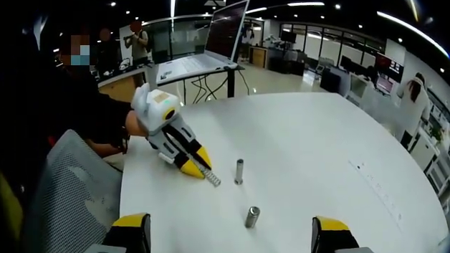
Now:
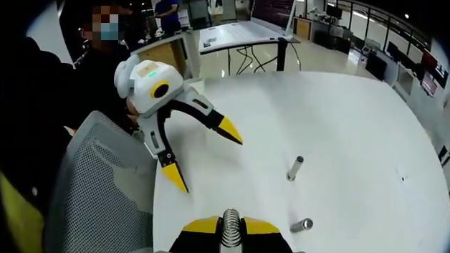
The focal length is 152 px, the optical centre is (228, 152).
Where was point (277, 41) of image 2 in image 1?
[225, 70]
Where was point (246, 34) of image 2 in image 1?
[197, 66]
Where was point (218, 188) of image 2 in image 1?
[176, 198]
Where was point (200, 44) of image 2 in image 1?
[158, 77]
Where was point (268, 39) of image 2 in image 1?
[215, 69]
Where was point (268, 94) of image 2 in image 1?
[217, 119]
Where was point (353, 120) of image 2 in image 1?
[298, 128]
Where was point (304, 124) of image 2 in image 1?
[250, 138]
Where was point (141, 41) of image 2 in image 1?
[106, 73]
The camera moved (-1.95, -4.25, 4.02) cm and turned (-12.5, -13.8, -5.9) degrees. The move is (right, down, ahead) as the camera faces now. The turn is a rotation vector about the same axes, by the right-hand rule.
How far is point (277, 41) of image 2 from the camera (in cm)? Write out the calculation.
Match in image 1: (225, 70)
Lens distortion: too large to triangulate
Depth by eye ≈ 31.8 cm
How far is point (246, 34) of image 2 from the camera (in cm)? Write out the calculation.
Match in image 1: (197, 66)
Lens distortion: too large to triangulate
Depth by eye ≈ 35.3 cm
